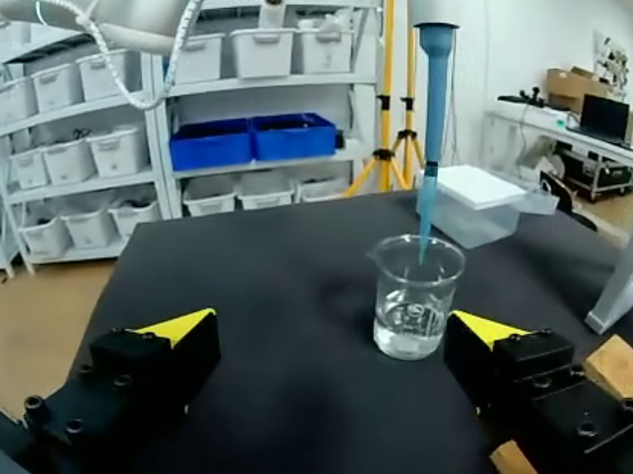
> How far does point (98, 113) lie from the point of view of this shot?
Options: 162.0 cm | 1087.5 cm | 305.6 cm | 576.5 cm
162.0 cm
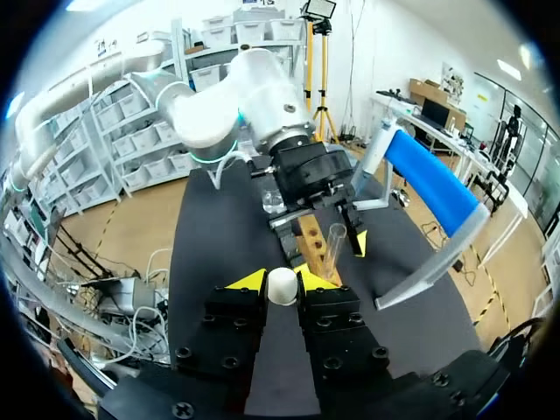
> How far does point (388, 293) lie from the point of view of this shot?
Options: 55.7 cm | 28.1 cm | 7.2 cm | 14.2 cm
28.1 cm
